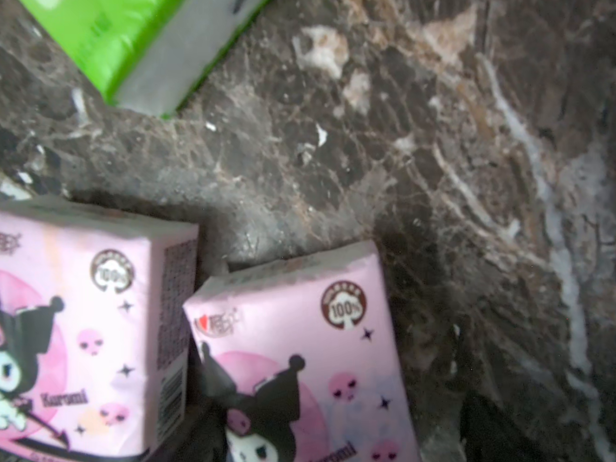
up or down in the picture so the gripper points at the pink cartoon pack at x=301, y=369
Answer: up
